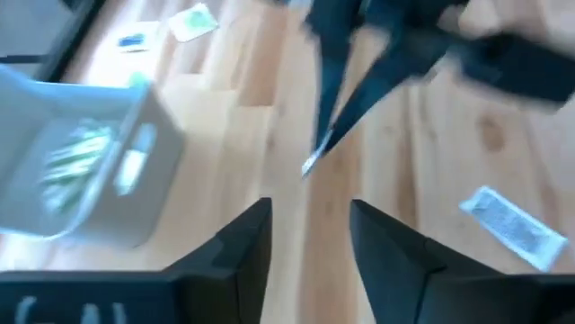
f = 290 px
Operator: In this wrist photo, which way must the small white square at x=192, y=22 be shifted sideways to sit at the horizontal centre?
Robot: right
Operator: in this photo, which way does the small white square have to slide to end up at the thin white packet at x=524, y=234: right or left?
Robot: right
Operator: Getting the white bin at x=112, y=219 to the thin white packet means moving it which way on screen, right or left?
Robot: right
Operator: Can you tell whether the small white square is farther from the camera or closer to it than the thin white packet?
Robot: farther
